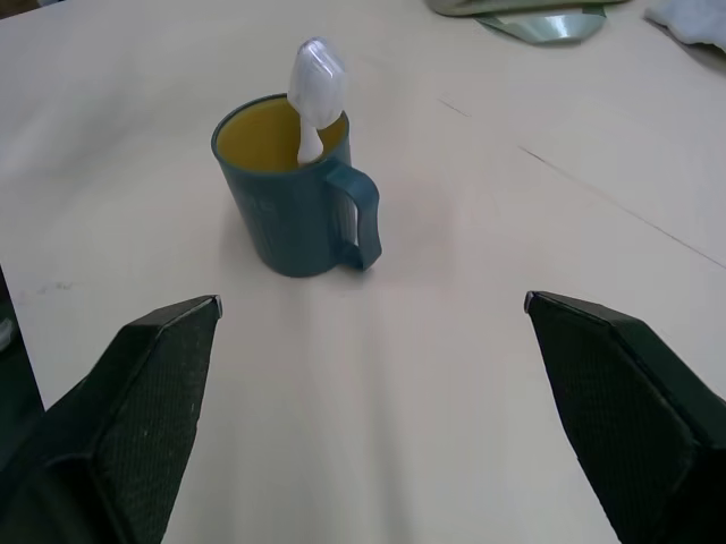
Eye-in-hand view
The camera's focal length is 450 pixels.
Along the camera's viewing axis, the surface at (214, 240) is 32.5 centimetres out.
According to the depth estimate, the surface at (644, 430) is 6.3 centimetres from the camera.
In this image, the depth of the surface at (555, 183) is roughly 33.9 centimetres.
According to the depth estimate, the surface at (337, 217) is 26.7 centimetres from the camera.
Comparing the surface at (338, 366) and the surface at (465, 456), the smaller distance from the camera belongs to the surface at (465, 456).
